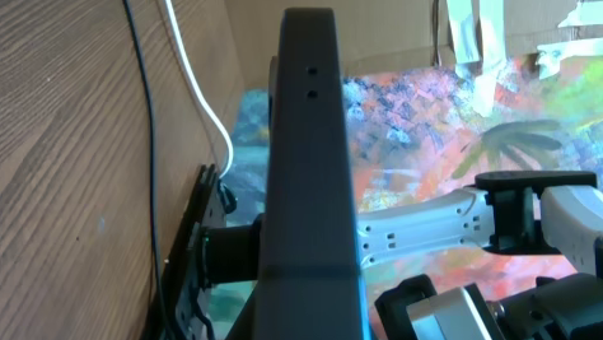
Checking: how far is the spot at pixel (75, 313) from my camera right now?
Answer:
It's about 11.6 inches away.
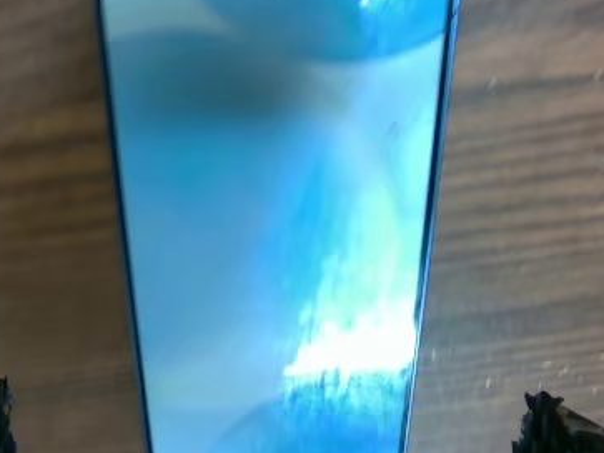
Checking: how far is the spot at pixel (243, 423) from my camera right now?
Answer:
It's about 5.9 inches away.
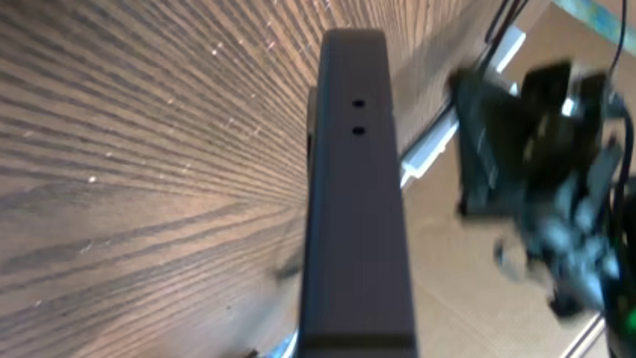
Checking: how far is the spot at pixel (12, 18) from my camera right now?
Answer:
It's about 3.0 inches away.
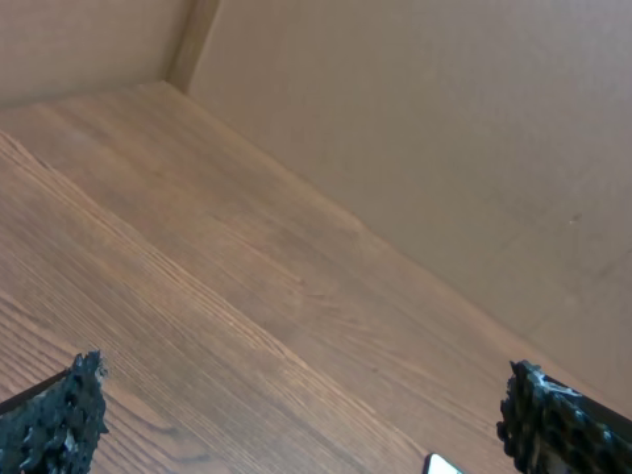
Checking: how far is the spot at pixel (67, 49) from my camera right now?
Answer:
It's about 24.7 inches away.
